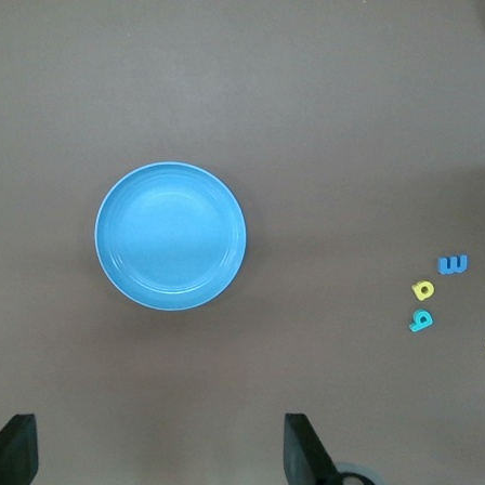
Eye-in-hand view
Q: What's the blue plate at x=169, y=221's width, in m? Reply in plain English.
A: The real width of the blue plate at x=169, y=221 is roughly 0.20 m.
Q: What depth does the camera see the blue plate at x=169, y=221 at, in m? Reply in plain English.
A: From where the picture was taken, the blue plate at x=169, y=221 is about 0.56 m away.
